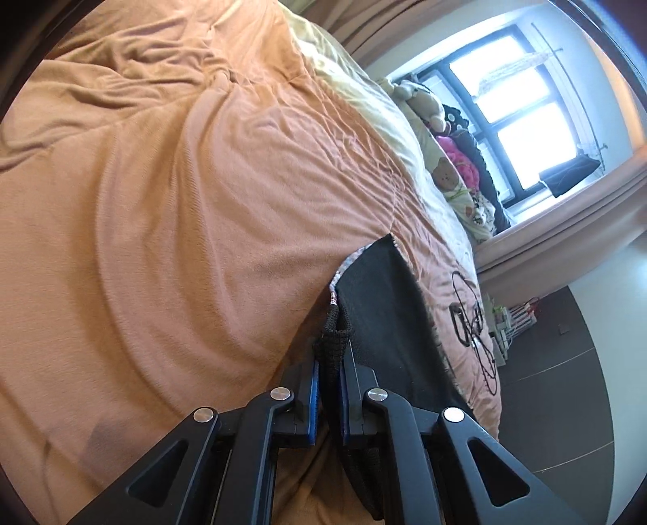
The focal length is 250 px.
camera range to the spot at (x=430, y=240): 61.1 centimeters
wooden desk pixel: not in the image
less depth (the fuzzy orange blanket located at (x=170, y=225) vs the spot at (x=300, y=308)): the fuzzy orange blanket located at (x=170, y=225)
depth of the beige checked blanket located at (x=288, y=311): beige checked blanket not visible
